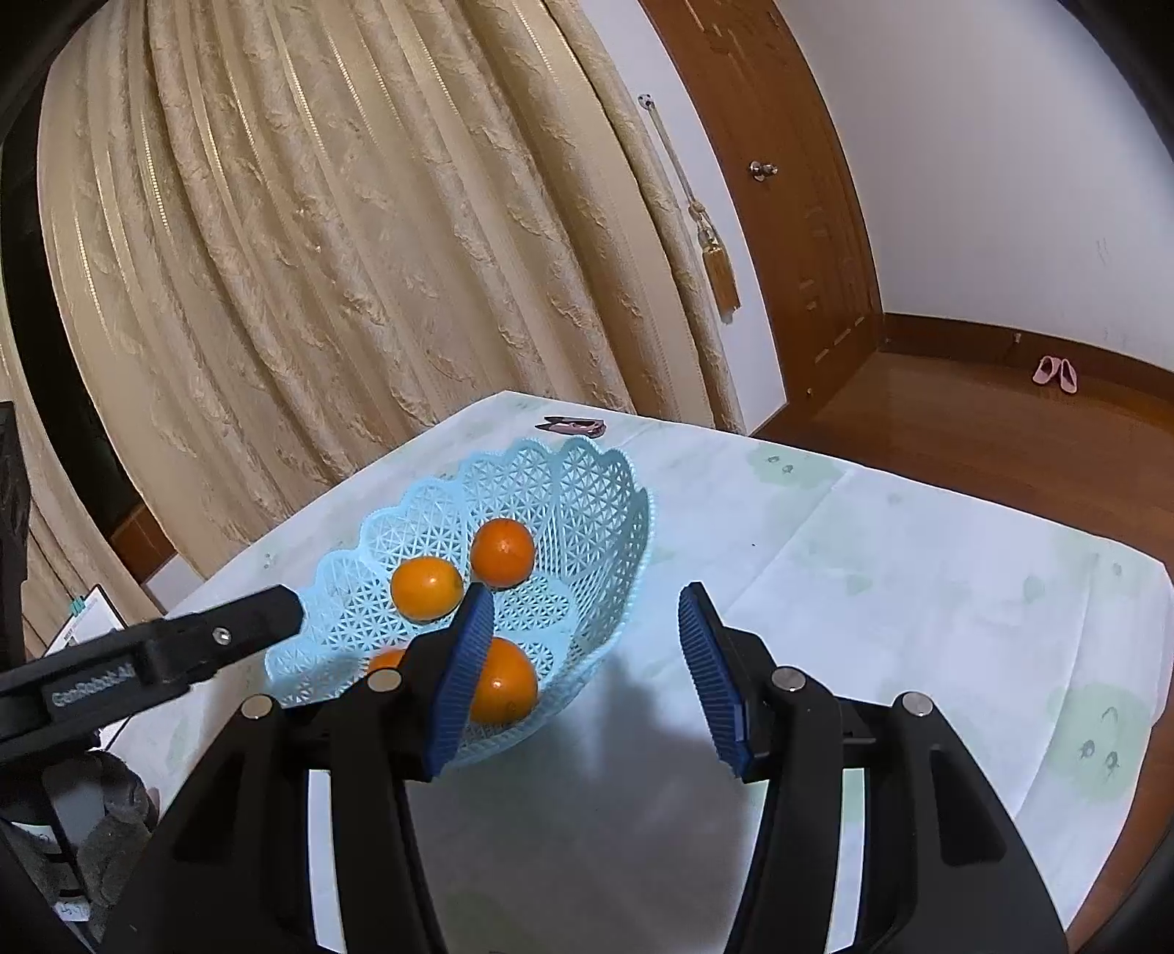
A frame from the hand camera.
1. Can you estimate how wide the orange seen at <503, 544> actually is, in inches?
1.4 in
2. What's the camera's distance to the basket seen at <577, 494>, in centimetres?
25.0 cm
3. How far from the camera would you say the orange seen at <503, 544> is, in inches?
9.3 in
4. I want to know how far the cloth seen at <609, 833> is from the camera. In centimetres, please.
11.8 cm
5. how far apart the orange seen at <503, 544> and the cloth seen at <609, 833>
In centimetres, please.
15.4 cm
